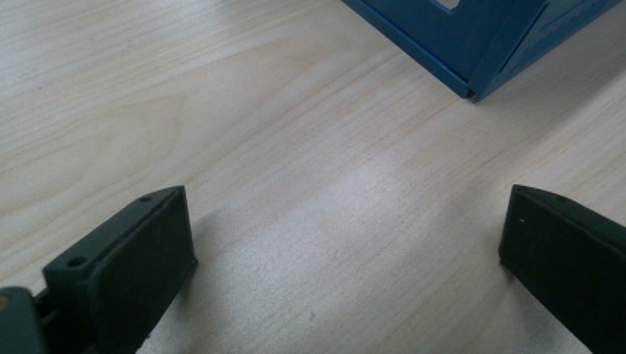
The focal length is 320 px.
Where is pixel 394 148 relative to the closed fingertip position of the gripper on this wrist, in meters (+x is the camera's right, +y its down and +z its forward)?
(0.020, -0.018, 0.001)

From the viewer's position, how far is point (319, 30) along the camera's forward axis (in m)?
0.143

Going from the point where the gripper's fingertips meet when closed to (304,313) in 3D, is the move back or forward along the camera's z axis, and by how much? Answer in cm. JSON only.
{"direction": "back", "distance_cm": 2.3}

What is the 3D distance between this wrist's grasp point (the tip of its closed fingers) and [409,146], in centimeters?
3.1

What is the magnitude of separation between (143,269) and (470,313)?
0.085m

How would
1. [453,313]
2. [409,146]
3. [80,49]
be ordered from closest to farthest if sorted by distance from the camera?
[453,313] < [409,146] < [80,49]

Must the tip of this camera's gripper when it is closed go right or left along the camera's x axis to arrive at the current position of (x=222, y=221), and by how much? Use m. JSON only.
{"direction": "left", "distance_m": 0.039}

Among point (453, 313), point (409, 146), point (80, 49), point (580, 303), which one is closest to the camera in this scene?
point (580, 303)

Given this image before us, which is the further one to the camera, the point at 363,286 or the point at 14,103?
the point at 14,103

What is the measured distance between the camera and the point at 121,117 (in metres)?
0.122

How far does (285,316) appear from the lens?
0.296 feet

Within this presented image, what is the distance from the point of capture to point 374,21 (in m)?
0.141

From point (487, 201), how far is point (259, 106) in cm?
8.8

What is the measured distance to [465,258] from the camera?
97 mm

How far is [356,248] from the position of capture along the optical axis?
9.9 centimetres

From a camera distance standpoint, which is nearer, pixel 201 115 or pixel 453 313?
pixel 453 313

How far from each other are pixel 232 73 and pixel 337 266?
0.088 m

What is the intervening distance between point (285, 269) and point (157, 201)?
0.138 ft

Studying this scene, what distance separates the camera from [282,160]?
113 mm

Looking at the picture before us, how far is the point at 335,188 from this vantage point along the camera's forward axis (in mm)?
108

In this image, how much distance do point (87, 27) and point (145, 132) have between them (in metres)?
0.070

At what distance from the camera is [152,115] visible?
122 mm

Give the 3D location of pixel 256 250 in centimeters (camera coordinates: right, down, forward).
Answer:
(-1.8, 2.2, 9.9)

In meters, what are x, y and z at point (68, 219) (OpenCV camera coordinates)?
(-0.080, 0.014, 0.103)

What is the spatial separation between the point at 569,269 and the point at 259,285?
0.075 metres

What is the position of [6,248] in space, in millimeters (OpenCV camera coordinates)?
(-95, 22, 99)

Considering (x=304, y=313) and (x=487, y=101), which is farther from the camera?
(x=487, y=101)
